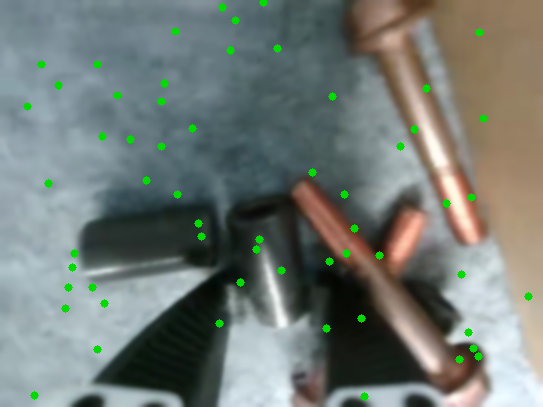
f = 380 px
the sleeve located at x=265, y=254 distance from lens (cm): 9.8
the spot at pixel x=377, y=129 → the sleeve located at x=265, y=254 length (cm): 4.3
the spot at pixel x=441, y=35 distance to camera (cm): 8.7
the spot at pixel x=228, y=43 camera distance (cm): 9.1
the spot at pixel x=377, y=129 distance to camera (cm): 9.9
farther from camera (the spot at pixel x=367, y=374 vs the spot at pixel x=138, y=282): spot at pixel x=138, y=282
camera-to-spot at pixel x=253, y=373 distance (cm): 12.9
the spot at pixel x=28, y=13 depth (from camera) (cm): 8.8
